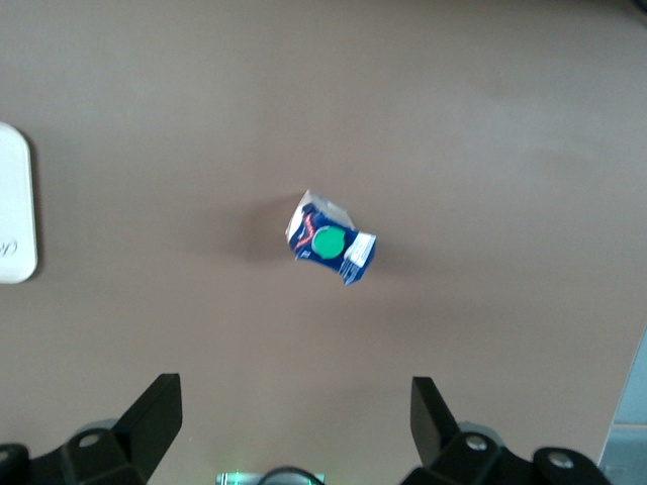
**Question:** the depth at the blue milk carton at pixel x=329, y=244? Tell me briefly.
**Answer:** 42.4 centimeters from the camera.

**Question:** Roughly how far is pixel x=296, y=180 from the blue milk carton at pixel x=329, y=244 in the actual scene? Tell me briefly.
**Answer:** 19.8 centimeters or so.

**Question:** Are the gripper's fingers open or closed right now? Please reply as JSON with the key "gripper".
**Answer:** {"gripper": "open"}

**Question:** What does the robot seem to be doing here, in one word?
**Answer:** Grasping

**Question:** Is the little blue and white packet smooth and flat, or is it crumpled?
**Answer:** It looks crumpled

